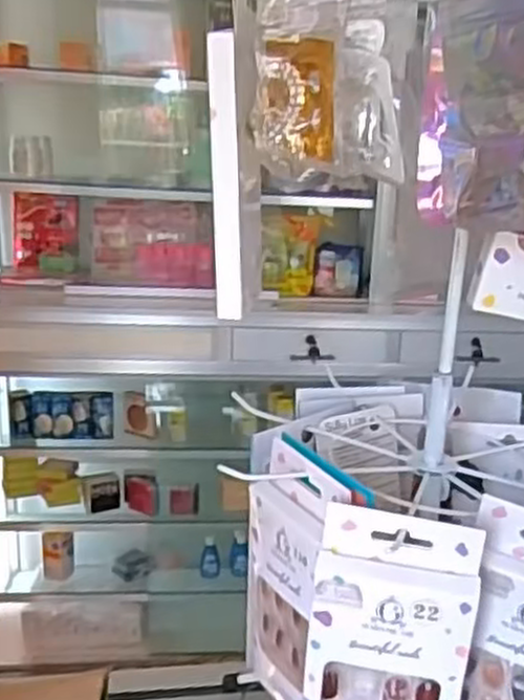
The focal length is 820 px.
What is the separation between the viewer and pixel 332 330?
1.803m

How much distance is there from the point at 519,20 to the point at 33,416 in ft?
5.688

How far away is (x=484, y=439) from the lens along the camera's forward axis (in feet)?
1.499

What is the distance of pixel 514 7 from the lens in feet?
0.846

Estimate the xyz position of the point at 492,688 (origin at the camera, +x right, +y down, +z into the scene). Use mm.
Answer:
(109, 161, 377)

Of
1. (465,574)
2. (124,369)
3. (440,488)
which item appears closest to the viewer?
(465,574)

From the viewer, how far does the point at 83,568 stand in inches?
79.22

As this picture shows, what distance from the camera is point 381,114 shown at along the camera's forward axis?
30.4 cm

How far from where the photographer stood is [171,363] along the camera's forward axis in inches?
73.30

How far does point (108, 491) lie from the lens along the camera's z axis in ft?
6.423

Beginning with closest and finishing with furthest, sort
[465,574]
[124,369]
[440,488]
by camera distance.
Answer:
[465,574]
[440,488]
[124,369]

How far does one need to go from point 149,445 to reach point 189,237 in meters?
0.542

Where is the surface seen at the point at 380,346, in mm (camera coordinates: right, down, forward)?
(262, -7, 1800)

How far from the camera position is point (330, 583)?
0.342 meters

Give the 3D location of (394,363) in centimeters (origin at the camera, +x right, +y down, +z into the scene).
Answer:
(29.2, 3.0, 180.1)

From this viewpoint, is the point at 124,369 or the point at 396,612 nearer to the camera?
the point at 396,612

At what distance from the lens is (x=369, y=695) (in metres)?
0.367

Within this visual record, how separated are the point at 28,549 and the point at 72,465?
485 mm

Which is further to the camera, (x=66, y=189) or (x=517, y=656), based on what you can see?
(x=66, y=189)

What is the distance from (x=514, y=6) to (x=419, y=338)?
153.8cm

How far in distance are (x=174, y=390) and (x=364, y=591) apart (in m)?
1.549

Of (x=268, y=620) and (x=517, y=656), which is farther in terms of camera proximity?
(x=268, y=620)

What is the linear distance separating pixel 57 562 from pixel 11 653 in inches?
11.01
